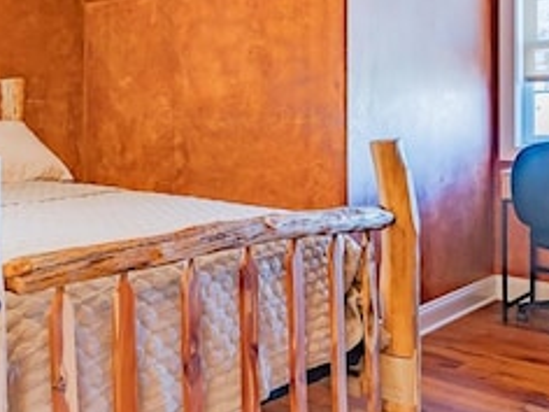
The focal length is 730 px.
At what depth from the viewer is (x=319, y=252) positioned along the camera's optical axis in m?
2.23

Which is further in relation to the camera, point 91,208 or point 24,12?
point 24,12

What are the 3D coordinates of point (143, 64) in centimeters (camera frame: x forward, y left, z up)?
(393, 74, 79)

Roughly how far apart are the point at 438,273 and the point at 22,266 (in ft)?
10.2

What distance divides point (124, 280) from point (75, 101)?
2882 millimetres

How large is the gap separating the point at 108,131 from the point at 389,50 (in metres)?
1.64

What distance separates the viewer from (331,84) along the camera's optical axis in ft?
10.9

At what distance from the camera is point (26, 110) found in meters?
3.86

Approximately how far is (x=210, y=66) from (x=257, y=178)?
24.6 inches

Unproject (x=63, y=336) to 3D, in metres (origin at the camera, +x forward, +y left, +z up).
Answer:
(1.42, 0.42, -0.26)

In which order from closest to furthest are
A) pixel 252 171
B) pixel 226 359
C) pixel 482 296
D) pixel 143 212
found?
pixel 226 359 < pixel 143 212 < pixel 252 171 < pixel 482 296

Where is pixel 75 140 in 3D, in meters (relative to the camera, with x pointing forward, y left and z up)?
(4.21, 1.20, 0.39)

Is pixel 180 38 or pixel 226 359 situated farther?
pixel 180 38

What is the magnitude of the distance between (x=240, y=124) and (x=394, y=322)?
150 cm

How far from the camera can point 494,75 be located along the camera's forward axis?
460cm

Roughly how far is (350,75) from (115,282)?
1976mm

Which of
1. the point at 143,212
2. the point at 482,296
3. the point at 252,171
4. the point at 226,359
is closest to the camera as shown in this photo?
the point at 226,359

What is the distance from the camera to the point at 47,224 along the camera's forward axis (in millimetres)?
2188

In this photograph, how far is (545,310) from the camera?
175 inches

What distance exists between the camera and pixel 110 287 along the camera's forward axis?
1.60m

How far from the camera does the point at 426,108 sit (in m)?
3.93

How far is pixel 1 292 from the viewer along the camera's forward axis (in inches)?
50.7

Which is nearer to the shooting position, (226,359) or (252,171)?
(226,359)
